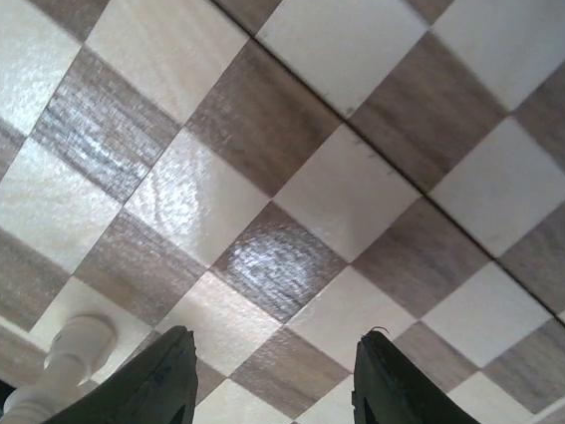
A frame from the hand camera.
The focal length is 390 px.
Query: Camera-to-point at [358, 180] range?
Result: Approximately 10.7cm.
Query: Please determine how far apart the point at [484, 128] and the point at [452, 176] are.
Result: Approximately 1.4cm.
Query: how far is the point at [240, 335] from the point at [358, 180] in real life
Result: Approximately 6.3cm.
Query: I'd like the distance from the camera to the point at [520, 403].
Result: Approximately 13.7cm.
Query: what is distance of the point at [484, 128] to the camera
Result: Approximately 10.2cm.
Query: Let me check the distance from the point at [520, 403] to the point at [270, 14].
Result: Approximately 15.0cm.
